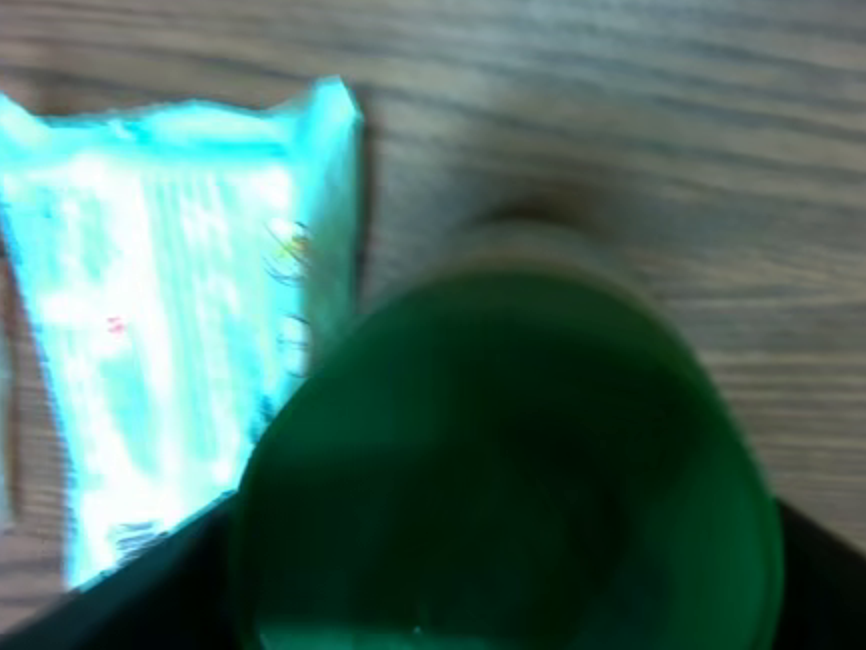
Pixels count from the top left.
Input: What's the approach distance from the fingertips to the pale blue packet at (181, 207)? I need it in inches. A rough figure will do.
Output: 2 in ahead.
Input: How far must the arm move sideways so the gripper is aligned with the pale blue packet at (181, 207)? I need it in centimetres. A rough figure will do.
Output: I'd say 7 cm to the left.
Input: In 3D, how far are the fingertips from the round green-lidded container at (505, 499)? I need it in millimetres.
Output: Approximately 22 mm.
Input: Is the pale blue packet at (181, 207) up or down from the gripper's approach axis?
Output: The gripper should go up.
